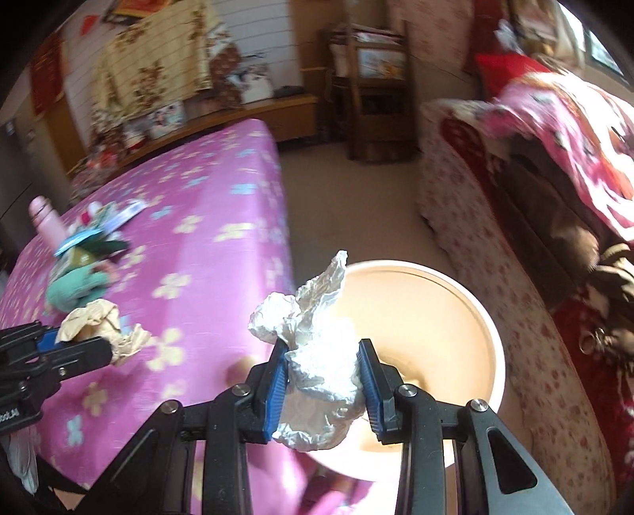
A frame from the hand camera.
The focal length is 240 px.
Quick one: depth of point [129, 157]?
It's roughly 102.0 cm from the lens.

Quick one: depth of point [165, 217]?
It's roughly 31.1 cm from the lens.

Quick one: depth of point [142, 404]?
It's roughly 13.9 cm from the lens.

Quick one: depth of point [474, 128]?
It's roughly 40.6 cm from the lens.

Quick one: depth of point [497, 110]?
It's roughly 28.6 cm from the lens.

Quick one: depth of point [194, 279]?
It's roughly 22.0 cm from the lens.

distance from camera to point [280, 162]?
That's 139.9 cm.

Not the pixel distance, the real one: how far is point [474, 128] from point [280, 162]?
Best guess: 123.1 cm.

